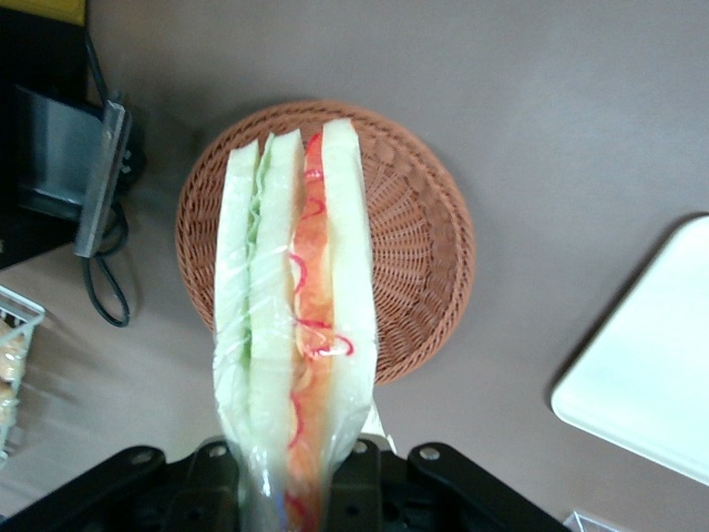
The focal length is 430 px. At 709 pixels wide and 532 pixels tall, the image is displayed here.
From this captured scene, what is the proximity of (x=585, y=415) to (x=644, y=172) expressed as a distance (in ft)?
0.91

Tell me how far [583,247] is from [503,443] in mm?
262

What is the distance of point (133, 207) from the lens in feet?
1.59

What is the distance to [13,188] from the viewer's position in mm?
405

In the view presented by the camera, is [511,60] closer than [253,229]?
No

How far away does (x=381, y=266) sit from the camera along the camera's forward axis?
1.472 feet

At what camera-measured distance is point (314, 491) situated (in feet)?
0.36

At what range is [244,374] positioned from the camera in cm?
12.4

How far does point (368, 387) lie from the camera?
4.90 inches

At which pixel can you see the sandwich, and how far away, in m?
[295,321], 0.129 m

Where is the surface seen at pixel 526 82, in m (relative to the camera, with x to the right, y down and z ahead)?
(0.151, -0.169, 0.381)

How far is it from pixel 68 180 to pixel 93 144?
0.179 feet

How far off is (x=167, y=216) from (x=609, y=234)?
0.47m

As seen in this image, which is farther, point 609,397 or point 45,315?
point 45,315

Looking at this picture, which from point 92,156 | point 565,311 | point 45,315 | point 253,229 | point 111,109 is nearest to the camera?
point 253,229

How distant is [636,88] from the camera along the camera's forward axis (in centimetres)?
37.0

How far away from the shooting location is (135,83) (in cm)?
43.2

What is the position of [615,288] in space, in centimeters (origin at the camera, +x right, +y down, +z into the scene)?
(26.5, 1.7, 43.8)
